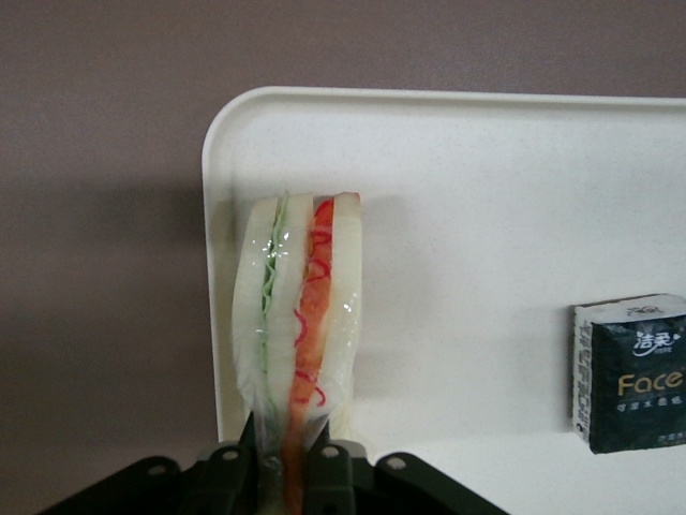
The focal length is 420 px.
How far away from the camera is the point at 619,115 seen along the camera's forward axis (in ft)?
0.654

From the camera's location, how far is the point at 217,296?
0.211m

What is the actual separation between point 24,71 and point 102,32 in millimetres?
41

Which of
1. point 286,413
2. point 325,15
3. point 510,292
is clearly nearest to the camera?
point 286,413

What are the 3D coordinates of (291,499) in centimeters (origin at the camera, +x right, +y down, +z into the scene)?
(-1.5, 6.6, 11.6)

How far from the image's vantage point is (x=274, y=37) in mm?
191

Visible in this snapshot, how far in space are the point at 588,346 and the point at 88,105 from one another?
27.2 cm

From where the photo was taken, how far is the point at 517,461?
9.51 inches

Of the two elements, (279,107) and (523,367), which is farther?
(523,367)

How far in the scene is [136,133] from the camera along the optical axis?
0.655ft

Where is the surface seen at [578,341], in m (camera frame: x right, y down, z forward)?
(0.123, 0.042, 0.219)

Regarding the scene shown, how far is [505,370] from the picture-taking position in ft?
0.750

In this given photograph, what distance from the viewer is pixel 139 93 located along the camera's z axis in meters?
0.196

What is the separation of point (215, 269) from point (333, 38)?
0.407 ft

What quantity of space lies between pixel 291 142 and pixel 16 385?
7.95 inches

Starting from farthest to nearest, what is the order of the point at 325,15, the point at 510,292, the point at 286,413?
1. the point at 510,292
2. the point at 325,15
3. the point at 286,413

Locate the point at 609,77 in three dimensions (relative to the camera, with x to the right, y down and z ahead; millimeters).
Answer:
(125, -88, 196)

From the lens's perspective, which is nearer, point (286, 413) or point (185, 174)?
point (286, 413)

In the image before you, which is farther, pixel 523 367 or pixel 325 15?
pixel 523 367

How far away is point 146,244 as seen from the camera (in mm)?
212

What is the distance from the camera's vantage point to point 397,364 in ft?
0.743

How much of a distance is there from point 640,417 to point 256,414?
19.8 cm

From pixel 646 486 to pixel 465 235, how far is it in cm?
19.1
